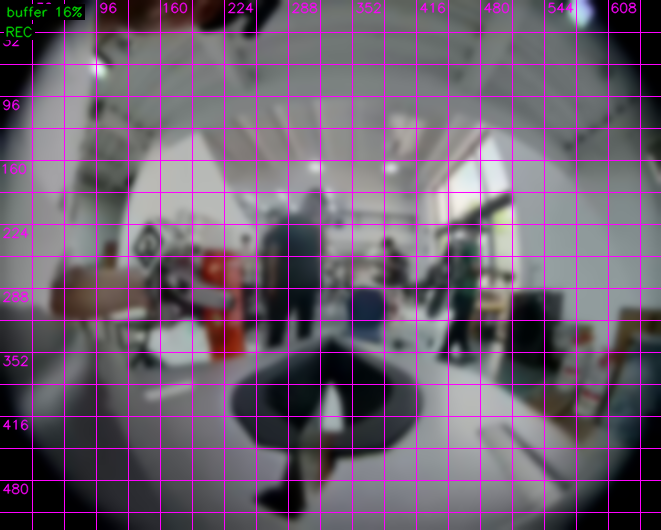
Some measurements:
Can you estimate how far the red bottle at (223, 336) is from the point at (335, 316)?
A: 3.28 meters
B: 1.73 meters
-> A
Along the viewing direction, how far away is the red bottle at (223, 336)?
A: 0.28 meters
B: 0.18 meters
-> B
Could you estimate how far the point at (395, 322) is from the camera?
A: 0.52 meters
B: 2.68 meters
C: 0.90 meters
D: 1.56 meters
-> B
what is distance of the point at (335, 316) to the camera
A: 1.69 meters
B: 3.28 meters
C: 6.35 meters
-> B
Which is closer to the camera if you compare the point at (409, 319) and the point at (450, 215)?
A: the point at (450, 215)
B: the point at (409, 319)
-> B
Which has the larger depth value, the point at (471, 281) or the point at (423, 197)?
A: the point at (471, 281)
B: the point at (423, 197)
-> B
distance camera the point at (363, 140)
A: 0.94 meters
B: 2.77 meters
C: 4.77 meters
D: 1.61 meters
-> C
